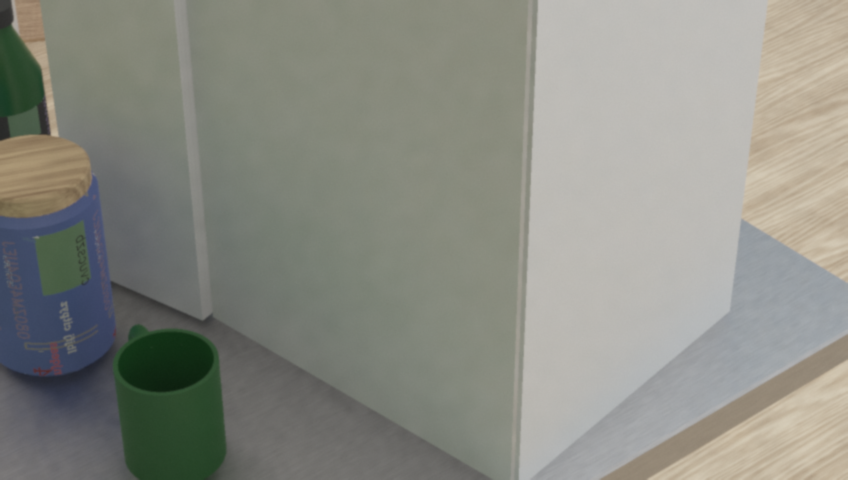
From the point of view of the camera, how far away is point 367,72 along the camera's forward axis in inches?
41.57

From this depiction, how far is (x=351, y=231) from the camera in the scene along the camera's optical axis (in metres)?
1.135

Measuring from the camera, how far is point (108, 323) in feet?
4.071

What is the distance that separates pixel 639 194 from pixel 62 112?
1.337ft

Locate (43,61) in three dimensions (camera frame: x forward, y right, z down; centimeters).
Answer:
(283.7, -59.2, -27.8)

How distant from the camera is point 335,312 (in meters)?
1.185

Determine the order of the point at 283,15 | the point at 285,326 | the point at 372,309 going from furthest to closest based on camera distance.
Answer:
1. the point at 285,326
2. the point at 372,309
3. the point at 283,15

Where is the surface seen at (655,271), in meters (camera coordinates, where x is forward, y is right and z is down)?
(1.176, 0.149, 0.020)

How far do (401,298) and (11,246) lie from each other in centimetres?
25.4

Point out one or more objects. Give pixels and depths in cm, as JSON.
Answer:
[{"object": "mug", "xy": [173, 419], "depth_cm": 111.5}]

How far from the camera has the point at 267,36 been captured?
43.43 inches

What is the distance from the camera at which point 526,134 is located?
99.4 cm

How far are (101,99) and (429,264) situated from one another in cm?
27.4

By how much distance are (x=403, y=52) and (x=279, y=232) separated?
0.206 meters

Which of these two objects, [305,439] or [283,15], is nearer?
[283,15]

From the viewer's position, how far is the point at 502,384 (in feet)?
3.617

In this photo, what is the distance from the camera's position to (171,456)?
3.713 ft

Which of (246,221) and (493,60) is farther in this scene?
(246,221)
